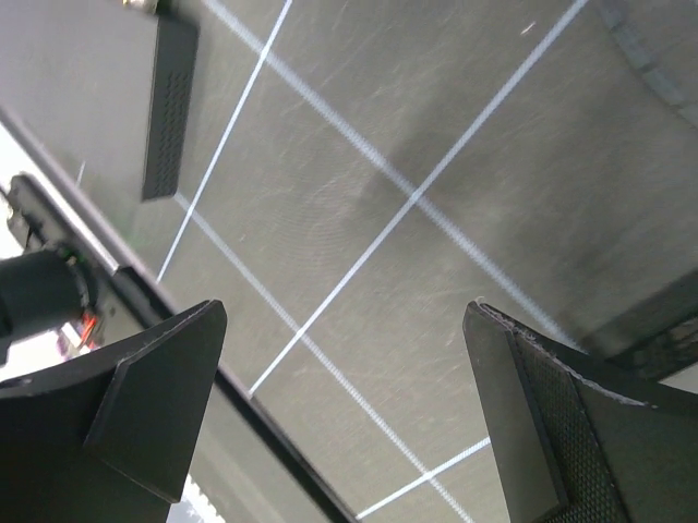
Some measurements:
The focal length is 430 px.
In this picture, how far from the camera is pixel 50,163? I need it in millimetres. Roughly is fine.
Approximately 339 mm.
Can you tell if pixel 597,353 is closer to the camera than pixel 289,210? Write 1 for yes and 0 for no.
1
Which of pixel 431,348 or pixel 503,421 is the shorter distance from the camera?
The nearer one is pixel 503,421.
What depth does the camera see pixel 12,262 at? I need it in millimetres. Roughly is fine.
Its depth is about 304 mm.
